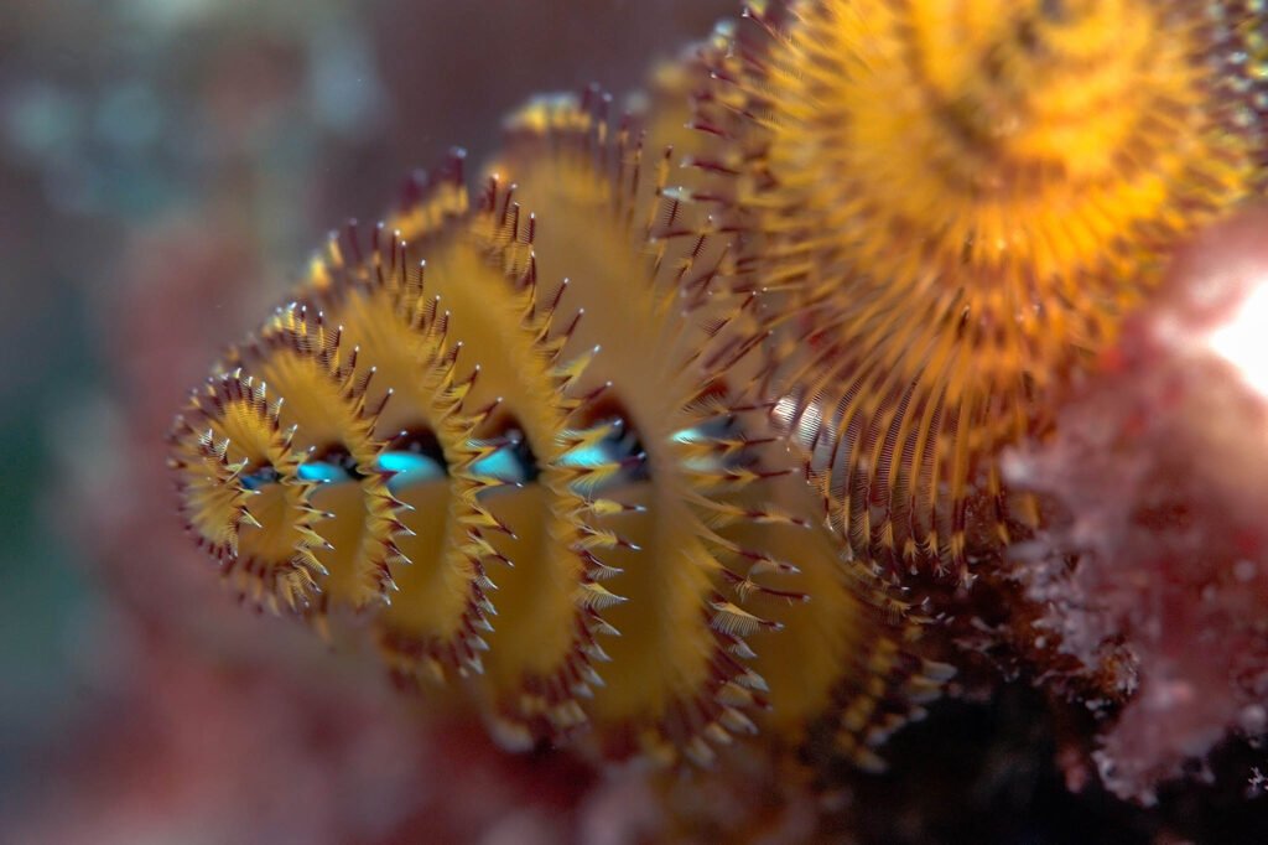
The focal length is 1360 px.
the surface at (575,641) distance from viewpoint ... 31 millimeters
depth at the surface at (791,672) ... 33 millimeters
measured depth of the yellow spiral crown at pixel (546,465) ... 31 millimeters
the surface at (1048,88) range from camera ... 25 millimeters
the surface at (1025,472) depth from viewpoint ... 27 millimeters
